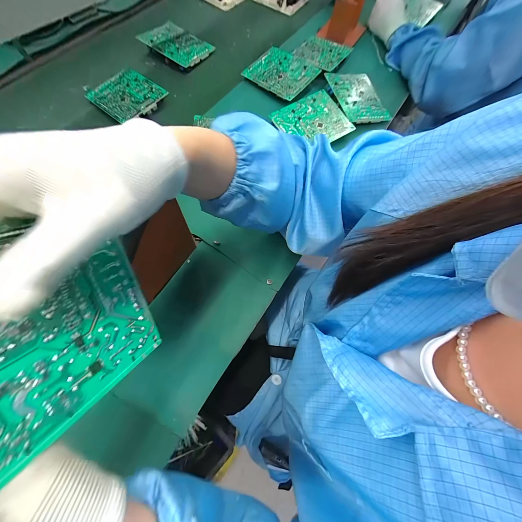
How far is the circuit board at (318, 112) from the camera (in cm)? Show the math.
Opposite edges: (278, 129), (334, 101)
Actual span ≈ 13.3 cm
Span in pixels = √((334 − 278)² + (129 − 101)²) = 63 px
Focal length ≈ 240 px
Depth = focal length × actual span ÷ span in pixels = 240 × 13.3 ÷ 63 = 50.7 cm
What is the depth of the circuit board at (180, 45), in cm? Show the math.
Opposite edges: (136, 37), (215, 48)
Actual span ≈ 19.4 cm
Span in pixels = √((215 − 136)² + (48 − 37)²) = 80 px
Depth = focal length × actual span ÷ span in pixels = 240 × 19.4 ÷ 80 = 58.2 cm
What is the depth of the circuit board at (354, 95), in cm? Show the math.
Opposite edges: (324, 73), (390, 120)
Actual span ≈ 18.2 cm
Span in pixels = √((390 − 324)² + (120 − 73)²) = 81 px
Depth = focal length × actual span ÷ span in pixels = 240 × 18.2 ÷ 81 = 53.9 cm
